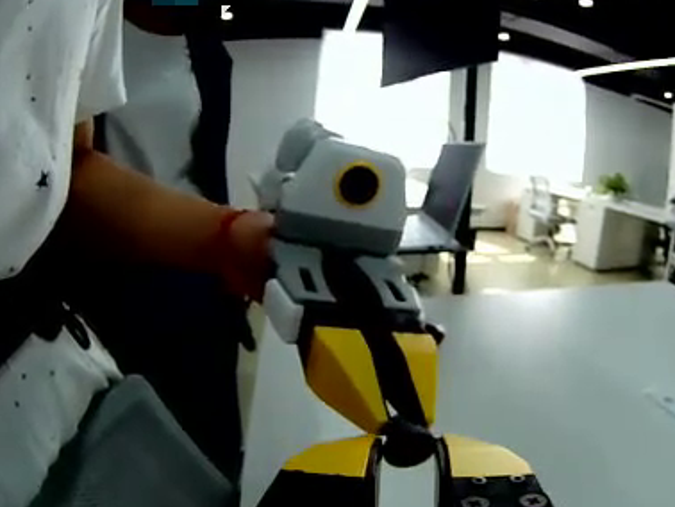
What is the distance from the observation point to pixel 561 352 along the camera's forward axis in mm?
567

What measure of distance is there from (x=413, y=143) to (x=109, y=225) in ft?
14.120

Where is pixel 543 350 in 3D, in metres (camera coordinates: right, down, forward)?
(0.357, 0.173, 0.579)

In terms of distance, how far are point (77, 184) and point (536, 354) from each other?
2.286 ft

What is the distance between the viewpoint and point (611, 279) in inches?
122.74

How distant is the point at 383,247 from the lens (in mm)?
240

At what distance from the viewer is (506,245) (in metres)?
4.324

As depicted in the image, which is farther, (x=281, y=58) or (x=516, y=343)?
(x=281, y=58)

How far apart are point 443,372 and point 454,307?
9.89 inches

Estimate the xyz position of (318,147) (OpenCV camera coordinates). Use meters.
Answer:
(-0.012, -0.063, 0.220)

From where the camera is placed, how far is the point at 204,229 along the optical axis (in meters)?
0.324

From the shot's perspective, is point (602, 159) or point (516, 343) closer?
point (516, 343)

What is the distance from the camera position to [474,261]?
3647 mm

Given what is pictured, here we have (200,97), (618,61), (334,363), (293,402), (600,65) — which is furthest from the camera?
(600,65)

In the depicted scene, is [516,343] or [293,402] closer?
[293,402]

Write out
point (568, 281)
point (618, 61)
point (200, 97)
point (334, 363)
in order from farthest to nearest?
point (618, 61)
point (568, 281)
point (200, 97)
point (334, 363)

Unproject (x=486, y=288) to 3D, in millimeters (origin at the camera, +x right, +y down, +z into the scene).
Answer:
(1227, 291, 2957)

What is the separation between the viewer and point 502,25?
3.702 meters

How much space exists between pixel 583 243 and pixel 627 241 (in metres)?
0.546

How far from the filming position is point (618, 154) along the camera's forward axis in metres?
4.583

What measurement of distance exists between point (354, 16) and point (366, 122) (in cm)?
125.3

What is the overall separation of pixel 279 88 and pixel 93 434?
14.475ft

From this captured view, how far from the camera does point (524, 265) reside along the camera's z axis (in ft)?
11.689
